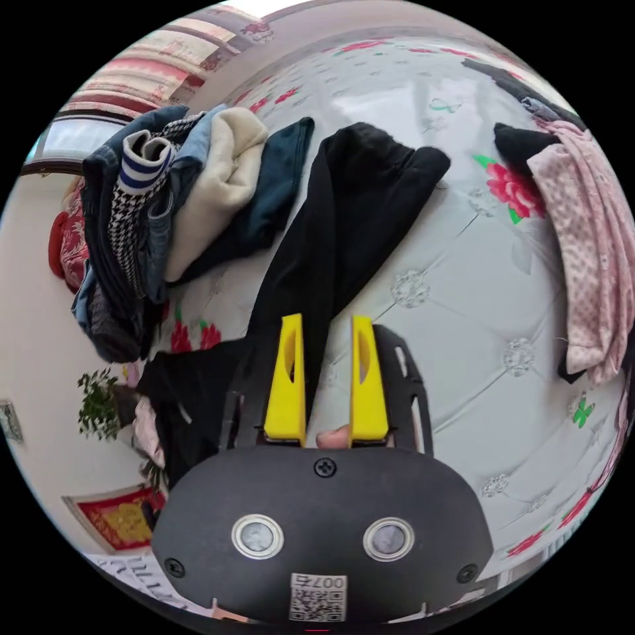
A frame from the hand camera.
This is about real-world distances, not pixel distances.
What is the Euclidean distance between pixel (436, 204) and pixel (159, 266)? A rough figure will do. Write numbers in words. fifty-three centimetres
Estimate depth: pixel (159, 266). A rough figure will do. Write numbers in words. thirty-two centimetres
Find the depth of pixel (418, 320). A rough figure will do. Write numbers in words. twenty centimetres
